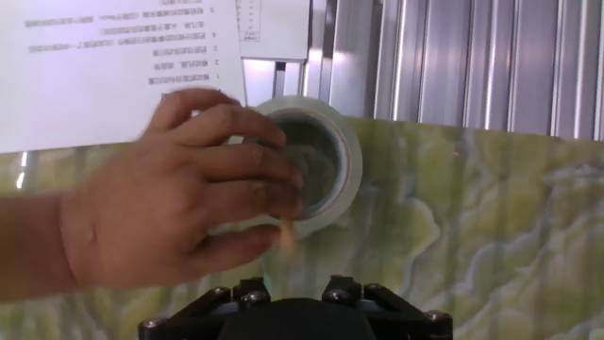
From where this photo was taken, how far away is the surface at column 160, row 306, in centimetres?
36.0 centimetres.
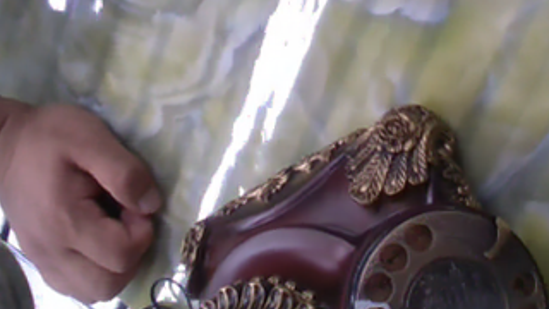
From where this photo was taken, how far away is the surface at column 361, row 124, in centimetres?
41.4 centimetres.
